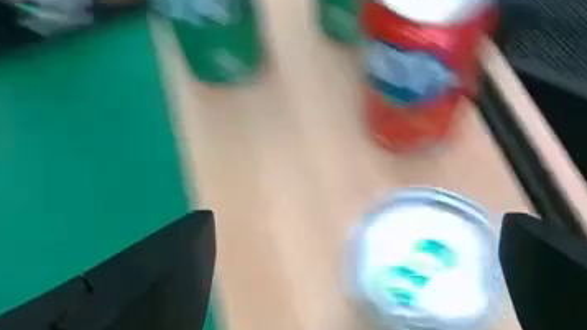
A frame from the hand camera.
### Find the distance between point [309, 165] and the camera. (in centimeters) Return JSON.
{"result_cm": 35}

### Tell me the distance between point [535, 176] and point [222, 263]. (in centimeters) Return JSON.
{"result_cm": 21}

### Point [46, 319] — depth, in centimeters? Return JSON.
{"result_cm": 6}

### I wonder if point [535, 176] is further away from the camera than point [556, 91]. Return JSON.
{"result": false}

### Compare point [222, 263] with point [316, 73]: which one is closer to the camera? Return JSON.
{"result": "point [222, 263]"}

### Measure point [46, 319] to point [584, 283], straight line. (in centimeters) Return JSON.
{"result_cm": 7}

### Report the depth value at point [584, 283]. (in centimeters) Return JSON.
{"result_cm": 8}

